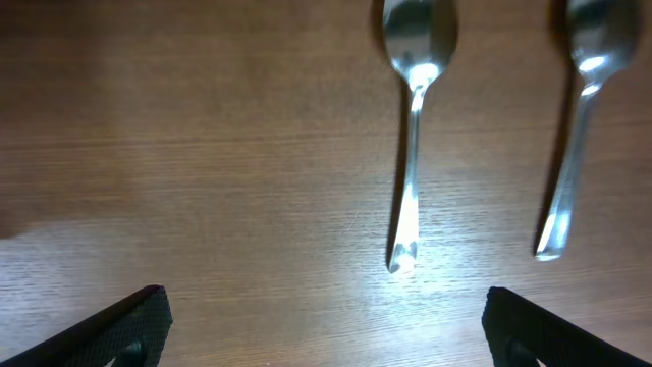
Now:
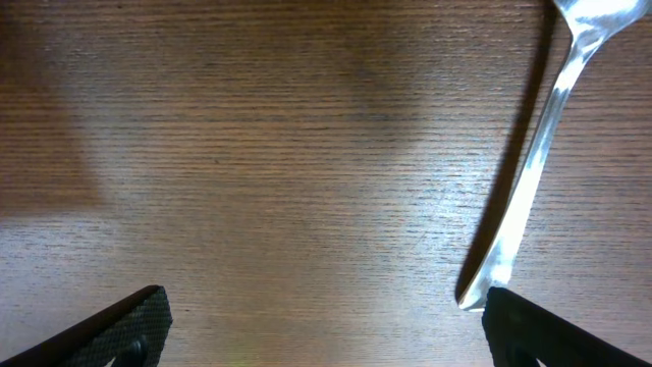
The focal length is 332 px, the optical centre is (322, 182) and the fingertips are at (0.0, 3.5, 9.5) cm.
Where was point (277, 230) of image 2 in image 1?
[257, 219]
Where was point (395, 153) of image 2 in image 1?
[332, 158]
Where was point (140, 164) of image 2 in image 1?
[163, 173]
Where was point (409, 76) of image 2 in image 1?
[335, 112]
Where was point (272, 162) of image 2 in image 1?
[255, 168]
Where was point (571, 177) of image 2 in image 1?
[439, 169]
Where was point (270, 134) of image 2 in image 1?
[253, 148]
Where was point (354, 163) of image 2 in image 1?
[307, 166]
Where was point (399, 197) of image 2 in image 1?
[338, 188]
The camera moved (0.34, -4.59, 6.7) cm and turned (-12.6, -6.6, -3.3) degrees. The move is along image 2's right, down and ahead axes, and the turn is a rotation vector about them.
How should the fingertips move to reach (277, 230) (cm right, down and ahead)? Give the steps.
In image 1: (257, 219)
Lens distortion: small
With the camera's turn undone = (257, 219) rotated by (12.6, 6.6, 3.3) degrees = (296, 143)
Shift in y = 143 − 230 = -87 px
Pixels from centre = 143 − 182 = -39 px
Depth = (focal length × move down − pixels from centre × move ahead) ÷ shift = (332 × (-4.59) − (-39) × 6.7) ÷ (-87) = (-1523.88 − (-261.3)) ÷ (-87) = -1262.58 ÷ (-87) = 14.5 cm
Right of the camera = (x − centre x) × depth ÷ focal length = (277 − 322) × 14.5 ÷ 332 = -2.0 cm
Down from the camera = (y − centre y) × depth ÷ focal length = (230 − 182) × 14.5 ÷ 332 = 2.1 cm
From the fingertips = (right, down, depth) − fingertips = (-2.0, 2.1, 14.5) − (0.0, 3.5, 9.5) = (-2.0, -1.4, 5.0) cm
Is that point where the fingertips would close? no
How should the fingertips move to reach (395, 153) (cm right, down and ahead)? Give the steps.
In image 1: (332, 158)
Lens distortion: small
With the camera's turn undone = (332, 158) rotated by (12.6, 6.6, 3.3) degrees = (376, 83)
Shift in y = 83 − 153 = -70 px
Pixels from centre = 83 − 182 = -99 px
Depth = (focal length × move down − pixels from centre × move ahead) ÷ shift = (332 × (-4.59) − (-99) × 6.7) ÷ (-70) = (-1523.88 − (-663.3)) ÷ (-70) = -860.58 ÷ (-70) = 12.3 cm
Right of the camera = (x − centre x) × depth ÷ focal length = (395 − 322) × 12.3 ÷ 332 = 2.7 cm
Down from the camera = (y − centre y) × depth ÷ focal length = (153 − 182) × 12.3 ÷ 332 = -1.1 cm
From the fingertips = (right, down, depth) − fingertips = (2.7, -1.1, 12.3) − (0.0, 3.5, 9.5) = (2.7, -4.6, 2.8) cm
Is that point where the fingertips would close? no
